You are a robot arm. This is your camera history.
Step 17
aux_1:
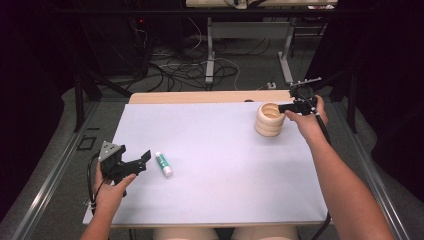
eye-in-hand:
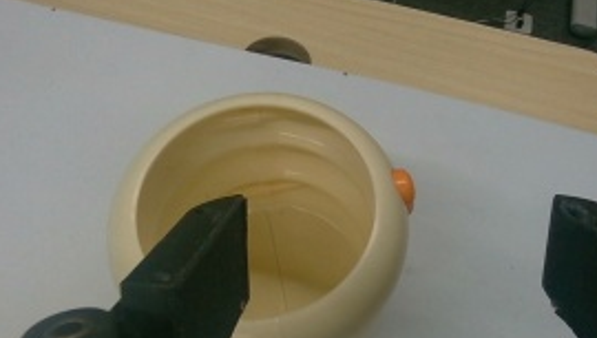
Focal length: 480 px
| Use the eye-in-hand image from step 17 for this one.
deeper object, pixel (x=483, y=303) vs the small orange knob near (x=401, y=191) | Pixel (x=483, y=303) |
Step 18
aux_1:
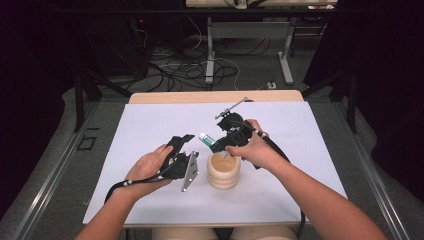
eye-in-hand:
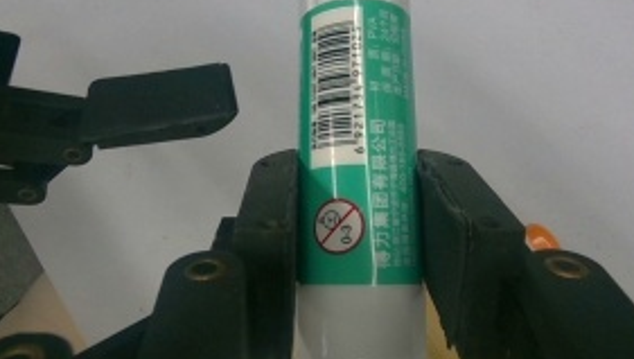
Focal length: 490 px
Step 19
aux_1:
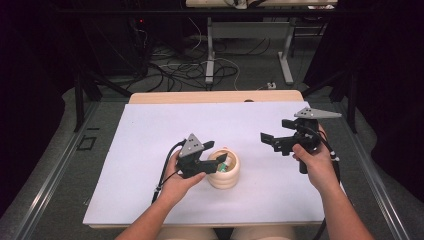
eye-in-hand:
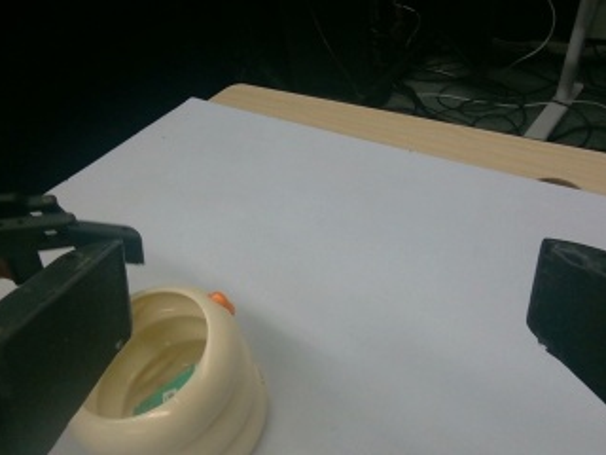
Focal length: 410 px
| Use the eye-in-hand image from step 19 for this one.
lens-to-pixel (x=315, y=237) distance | 39.9 cm |
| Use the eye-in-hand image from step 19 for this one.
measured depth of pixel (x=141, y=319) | 25.9 cm |
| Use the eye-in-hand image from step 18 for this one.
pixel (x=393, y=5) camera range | 10.6 cm |
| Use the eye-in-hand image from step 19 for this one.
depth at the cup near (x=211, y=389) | 20.8 cm |
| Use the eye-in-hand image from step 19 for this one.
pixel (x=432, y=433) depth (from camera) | 25.9 cm |
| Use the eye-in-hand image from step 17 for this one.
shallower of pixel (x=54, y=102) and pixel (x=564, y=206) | Pixel (x=564, y=206) |
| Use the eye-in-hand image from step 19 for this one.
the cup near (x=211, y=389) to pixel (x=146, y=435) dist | 3.6 cm |
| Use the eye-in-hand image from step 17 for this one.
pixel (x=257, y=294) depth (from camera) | 24.1 cm |
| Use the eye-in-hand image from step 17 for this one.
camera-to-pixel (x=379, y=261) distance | 15.0 cm |
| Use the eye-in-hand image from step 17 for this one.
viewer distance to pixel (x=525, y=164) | 27.5 cm |
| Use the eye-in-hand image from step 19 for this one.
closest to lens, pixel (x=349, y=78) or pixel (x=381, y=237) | Pixel (x=381, y=237) |
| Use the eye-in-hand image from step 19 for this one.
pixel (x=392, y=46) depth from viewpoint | 178.1 cm |
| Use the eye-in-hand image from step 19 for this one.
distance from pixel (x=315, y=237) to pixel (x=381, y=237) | 6.3 cm |
